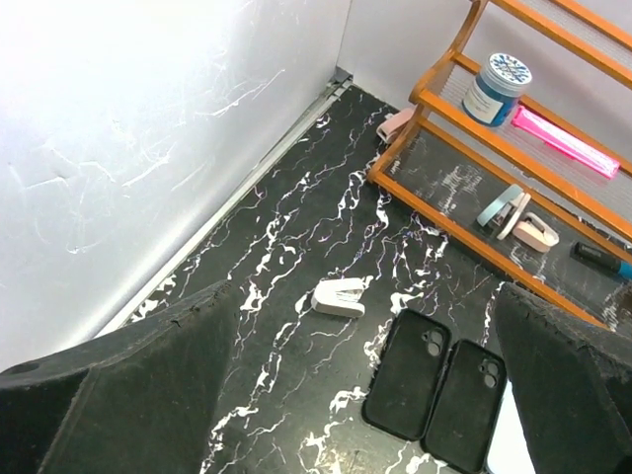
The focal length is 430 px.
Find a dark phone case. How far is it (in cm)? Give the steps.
Pixel: (407, 375)
Edge pixels: (388, 432), (430, 319)
Size in pixels = sqrt((430 - 388)^2 + (432 - 319)^2) = 121 px
Actual size: about 15.2 cm
Distance = focal length * actual size / size in pixels = 430 * 15.2 / 121 = 54.0 cm
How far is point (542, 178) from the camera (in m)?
0.544
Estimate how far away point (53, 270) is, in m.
0.355
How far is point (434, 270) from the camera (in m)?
0.613
